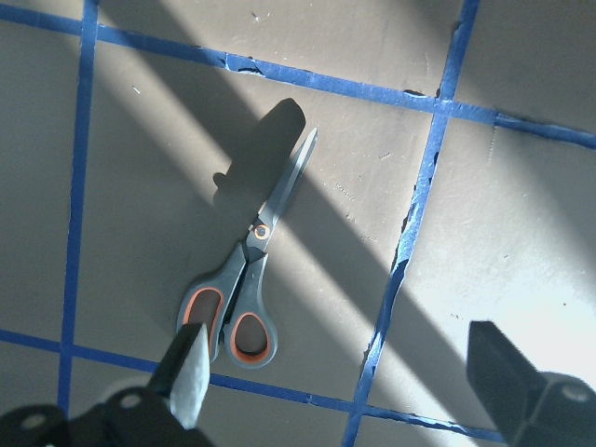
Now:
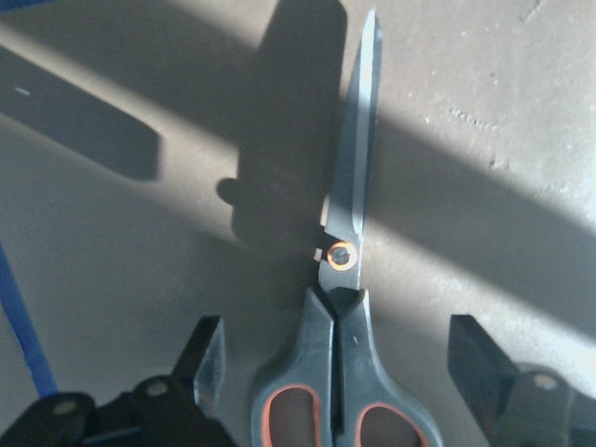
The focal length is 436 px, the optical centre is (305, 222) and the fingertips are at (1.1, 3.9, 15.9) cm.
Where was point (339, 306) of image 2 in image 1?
[251, 256]
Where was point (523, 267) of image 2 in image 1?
[346, 271]
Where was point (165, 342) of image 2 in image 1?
[154, 241]
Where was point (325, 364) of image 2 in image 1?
[233, 283]
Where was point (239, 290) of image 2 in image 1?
[204, 229]
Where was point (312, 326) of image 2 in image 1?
[234, 261]
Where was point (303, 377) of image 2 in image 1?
[219, 285]
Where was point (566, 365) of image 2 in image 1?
[352, 329]
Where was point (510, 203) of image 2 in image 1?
[349, 237]
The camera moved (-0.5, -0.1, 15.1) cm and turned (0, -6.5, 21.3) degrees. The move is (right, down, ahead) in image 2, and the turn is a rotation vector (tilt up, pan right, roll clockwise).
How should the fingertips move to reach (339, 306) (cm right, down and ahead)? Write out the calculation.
In image 1: (251, 256)
Lens distortion: small
Corrected for the turn = (251, 256) rotated by (0, 6.5, -21.3) degrees = (316, 264)
Disparity in y = 264 - 306 = -42 px
Pixels from centre = 264 - 222 = 42 px
Depth = (focal length * move down - pixels from centre * move ahead) / disparity = (436 * (-0.1) - 42 * 15.1) / (-42) = (-43.6 - 634.2) / (-42) = -677.8 / (-42) = 16.1 cm
Right of the camera = (x - centre x) * depth / focal length = (339 - 305) * 16.1 / 436 = 1.3 cm
Down from the camera = (y - centre y) * depth / focal length = (306 - 222) * 16.1 / 436 = 3.1 cm
Offset = (right, down, depth) - fingertips = (1.3, 3.1, 16.1) - (1.1, 3.9, 15.9) = (0.2, -0.8, 0.2) cm
Would closing now pinch that exact spot? yes
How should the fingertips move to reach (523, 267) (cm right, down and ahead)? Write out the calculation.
In image 1: (346, 271)
Lens distortion: small
Corrected for the turn = (346, 271) rotated by (0, 6.5, -21.3) degrees = (411, 244)
Disparity in x = 411 - 523 = -112 px
Pixels from centre = 411 - 305 = 106 px
Depth = (focal length * move right - pixels from centre * move ahead) / disparity = (436 * (-0.5) - 106 * 15.1) / (-112) = (-218 - 1600.6) / (-112) = -1818.6 / (-112) = 16.2 cm
Right of the camera = (x - centre x) * depth / focal length = (523 - 305) * 16.2 / 436 = 8.1 cm
Down from the camera = (y - centre y) * depth / focal length = (267 - 222) * 16.2 / 436 = 1.7 cm
Offset = (right, down, depth) - fingertips = (8.1, 1.7, 16.2) - (1.1, 3.9, 15.9) = (7.0, -2.2, 0.3) cm
Would closing now pinch that exact spot? no
